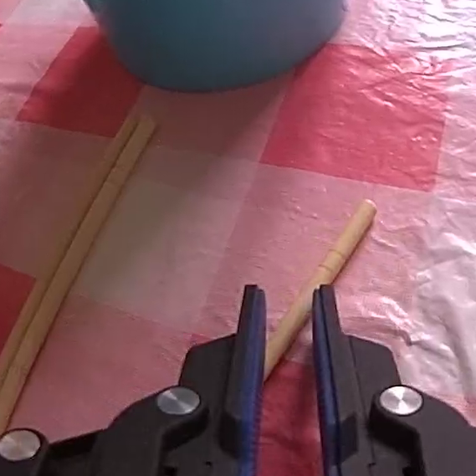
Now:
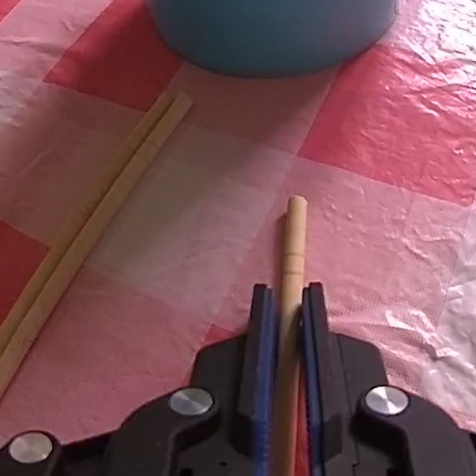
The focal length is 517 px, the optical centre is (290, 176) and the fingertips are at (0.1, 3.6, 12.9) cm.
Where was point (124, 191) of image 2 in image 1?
[100, 218]
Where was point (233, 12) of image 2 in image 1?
[181, 33]
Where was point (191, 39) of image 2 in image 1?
[148, 63]
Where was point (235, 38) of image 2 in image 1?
[188, 58]
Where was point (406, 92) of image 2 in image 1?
[361, 87]
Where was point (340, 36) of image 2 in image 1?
[290, 41]
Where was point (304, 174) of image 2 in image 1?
[268, 180]
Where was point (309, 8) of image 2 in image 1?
[252, 20]
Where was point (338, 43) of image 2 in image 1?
[288, 49]
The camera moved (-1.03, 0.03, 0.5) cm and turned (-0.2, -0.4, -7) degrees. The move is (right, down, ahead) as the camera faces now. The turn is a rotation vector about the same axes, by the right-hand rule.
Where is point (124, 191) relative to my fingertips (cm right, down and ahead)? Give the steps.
In image 1: (100, 218)
Lens distortion: too large to triangulate
Estimated depth: about 15.4 cm
Right of the camera: about -5.1 cm
Down from the camera: about 0.5 cm
From the fingertips = (right, down, depth) - fingertips = (-5.1, 0.5, 15.4) - (0.1, 3.6, 12.9) = (-5.2, -3.1, 2.5) cm
Would the fingertips close on that exact spot? no
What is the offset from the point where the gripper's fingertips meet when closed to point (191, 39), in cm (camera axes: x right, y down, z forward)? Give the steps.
In image 1: (148, 63)
Lens distortion: too large to triangulate
Estimated depth: about 17.0 cm
Right of the camera: about -3.4 cm
Down from the camera: about -4.7 cm
From the fingertips = (right, down, depth) - fingertips = (-3.4, -4.7, 17.0) - (0.1, 3.6, 12.9) = (-3.5, -8.3, 4.1) cm
Would the fingertips close on that exact spot? no
